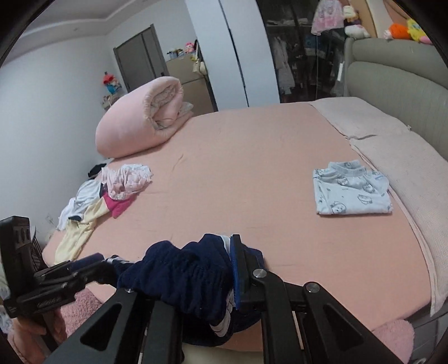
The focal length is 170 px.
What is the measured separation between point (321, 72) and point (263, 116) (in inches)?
58.93

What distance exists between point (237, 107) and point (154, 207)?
1.858m

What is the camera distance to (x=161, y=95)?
1002 mm

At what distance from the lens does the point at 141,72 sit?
7.339ft

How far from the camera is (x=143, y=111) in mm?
828

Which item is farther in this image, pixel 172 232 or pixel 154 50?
pixel 154 50

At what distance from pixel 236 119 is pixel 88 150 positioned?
2.262 meters

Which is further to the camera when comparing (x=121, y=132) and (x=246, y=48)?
(x=246, y=48)

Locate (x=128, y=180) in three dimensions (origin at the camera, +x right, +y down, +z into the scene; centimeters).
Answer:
(-38.9, -4.3, 63.5)

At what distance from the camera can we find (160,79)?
0.975m

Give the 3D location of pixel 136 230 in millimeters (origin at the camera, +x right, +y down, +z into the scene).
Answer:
(-268, 120, 481)

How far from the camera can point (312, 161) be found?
524 mm

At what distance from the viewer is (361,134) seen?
0.545 metres

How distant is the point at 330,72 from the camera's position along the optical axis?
1465 mm

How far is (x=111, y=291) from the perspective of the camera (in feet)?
1.051

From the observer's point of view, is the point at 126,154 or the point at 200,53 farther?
the point at 200,53

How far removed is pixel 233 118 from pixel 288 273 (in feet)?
3.258

